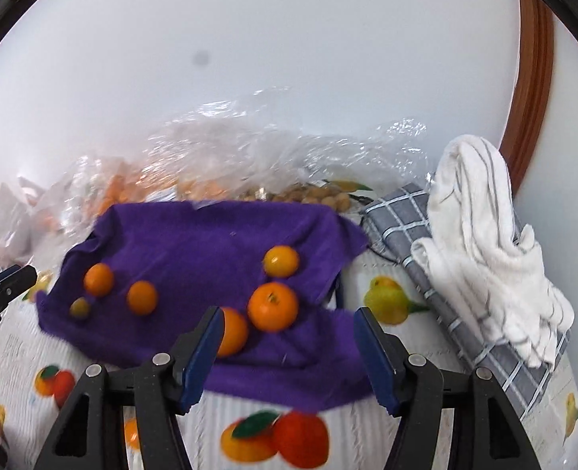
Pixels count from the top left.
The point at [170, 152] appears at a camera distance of 0.330 m.
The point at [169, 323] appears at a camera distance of 0.208 m.
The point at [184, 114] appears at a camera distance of 0.322 m.
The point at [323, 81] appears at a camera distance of 0.309 m.
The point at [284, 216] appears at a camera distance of 0.295 m.
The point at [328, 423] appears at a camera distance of 0.148 m.
